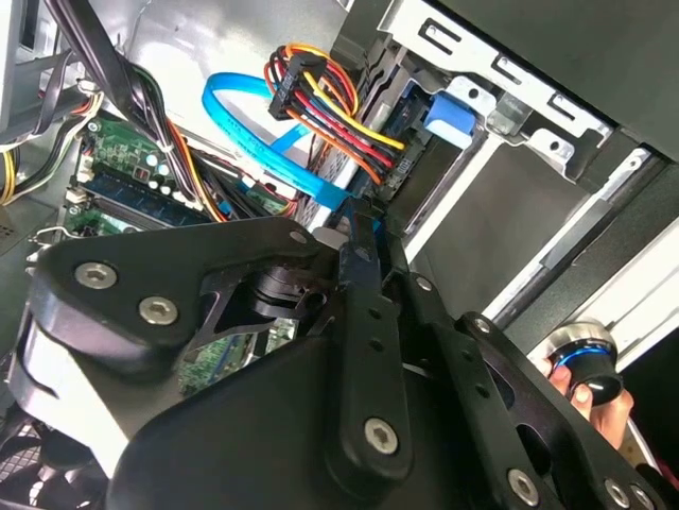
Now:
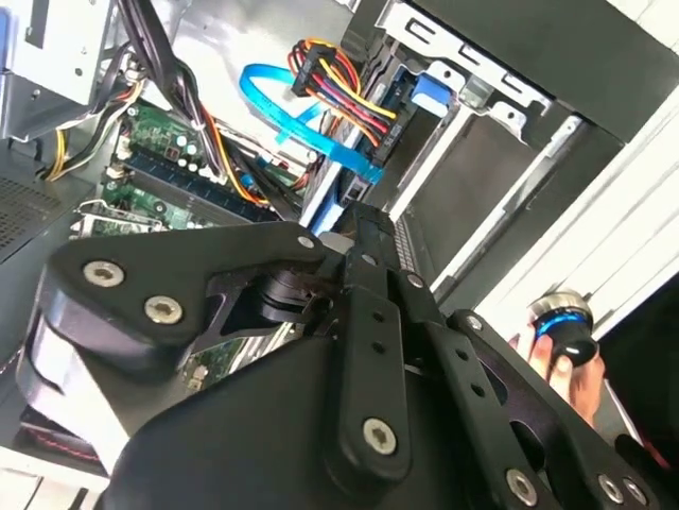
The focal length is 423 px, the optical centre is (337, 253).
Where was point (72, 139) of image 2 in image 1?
[24, 159]
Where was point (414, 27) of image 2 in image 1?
[431, 31]
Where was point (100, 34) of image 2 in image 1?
[3, 40]
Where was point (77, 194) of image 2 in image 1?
[37, 219]
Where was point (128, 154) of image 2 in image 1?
[90, 176]
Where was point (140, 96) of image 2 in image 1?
[102, 108]
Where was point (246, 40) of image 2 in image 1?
[224, 44]
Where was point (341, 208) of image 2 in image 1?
hidden
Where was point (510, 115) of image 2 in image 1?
[554, 145]
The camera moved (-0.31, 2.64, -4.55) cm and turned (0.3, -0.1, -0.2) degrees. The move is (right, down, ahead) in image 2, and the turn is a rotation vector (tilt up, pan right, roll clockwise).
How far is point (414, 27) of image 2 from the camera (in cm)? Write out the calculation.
Same point in image 1: (431, 31)
Lens distortion: small
With the camera's turn undone = (431, 31) rotated by (-0.3, 0.1, 0.2) degrees = (432, 34)
Disparity in x = 432 − 414 = 18 px
Pixels from centre = 432 − 337 = 95 px
Depth = (focal length × move right − pixels from centre × move ahead) / disparity = (423 × (-0.31) − 95 × (-4.55)) / 18 = (-131.13 − (-432.25)) / 18 = 301.12 / 18 = 16.7 cm
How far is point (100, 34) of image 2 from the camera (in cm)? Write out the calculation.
Same point in image 1: (3, 40)
Lens distortion: small
With the camera's turn undone = (3, 40) rotated by (-0.3, 0.1, 0.2) degrees = (6, 42)
Disparity in x = 6 − 100 = -94 px
Pixels from centre = 6 − 337 = -331 px
Depth = (focal length × move right − pixels from centre × move ahead) / disparity = (423 × (-0.31) − (-331) × (-4.55)) / (-94) = (-131.13 − 1506.05) / (-94) = -1637.18 / (-94) = 17.4 cm
